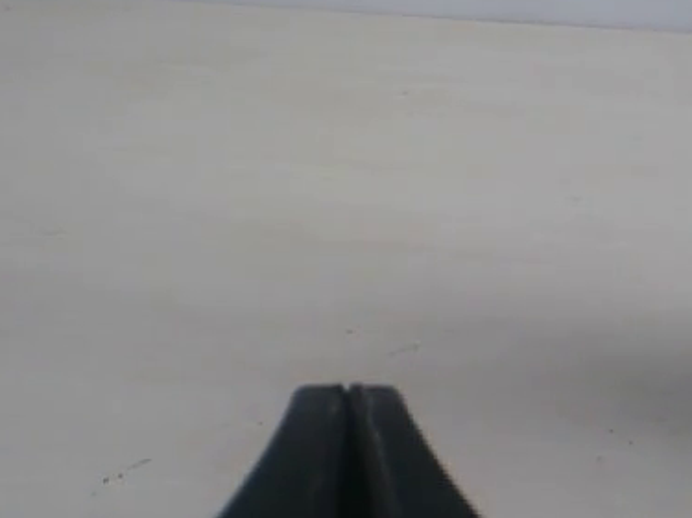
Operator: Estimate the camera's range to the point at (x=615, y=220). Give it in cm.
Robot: around 46.2 centimetres
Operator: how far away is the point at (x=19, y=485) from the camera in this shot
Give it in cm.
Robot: around 32.7 centimetres
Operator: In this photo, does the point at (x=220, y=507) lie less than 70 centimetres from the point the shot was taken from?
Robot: yes
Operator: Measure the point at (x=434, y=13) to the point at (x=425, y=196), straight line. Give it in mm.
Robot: around 237 millimetres
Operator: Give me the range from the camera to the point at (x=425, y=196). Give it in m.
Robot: around 0.475 metres
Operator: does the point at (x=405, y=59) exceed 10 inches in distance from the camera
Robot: yes
